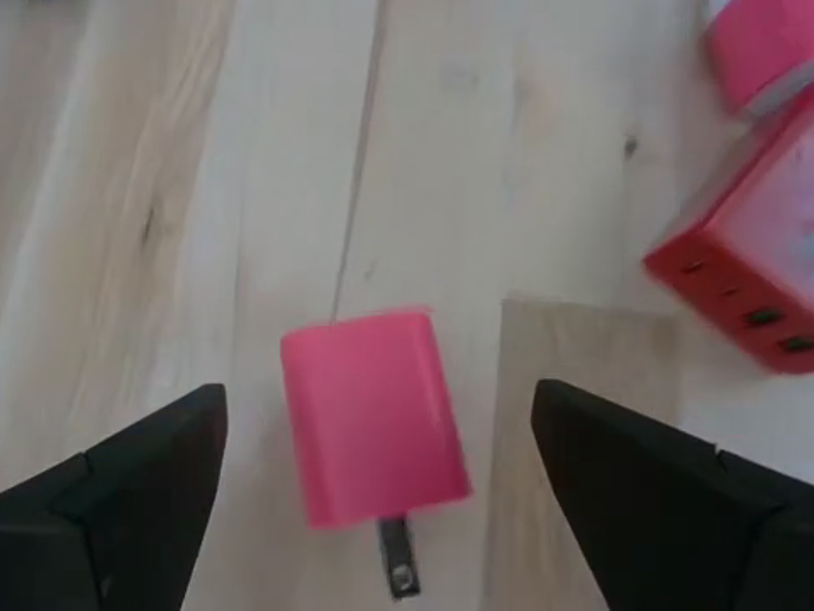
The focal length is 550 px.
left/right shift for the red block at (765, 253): 8.8 centimeters right
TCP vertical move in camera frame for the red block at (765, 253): up
